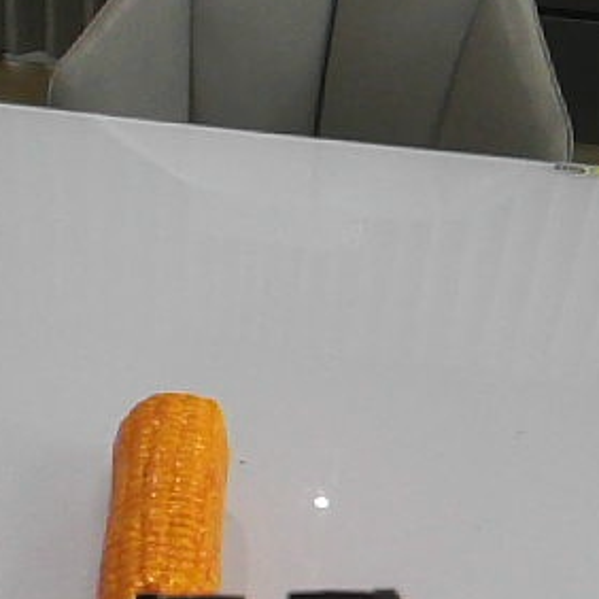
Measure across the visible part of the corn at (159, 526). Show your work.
Real size ≈ 3.9 cm
Edge pixels: (107, 522), (224, 532)
Size in the image = sqrt((224 - 107)^2 + (532 - 522)^2) = 117 px
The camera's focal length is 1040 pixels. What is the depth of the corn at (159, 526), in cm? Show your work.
Distance = focal length * real size / size in the image = 1040 * 3.9 / 117 = 34.7 cm
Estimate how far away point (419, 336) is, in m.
0.563
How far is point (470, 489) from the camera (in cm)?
44.0
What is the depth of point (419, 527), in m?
0.415
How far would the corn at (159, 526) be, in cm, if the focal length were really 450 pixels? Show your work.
Distance = focal length * real size / size in the image = 450 * 3.9 / 117 = 15.0 cm
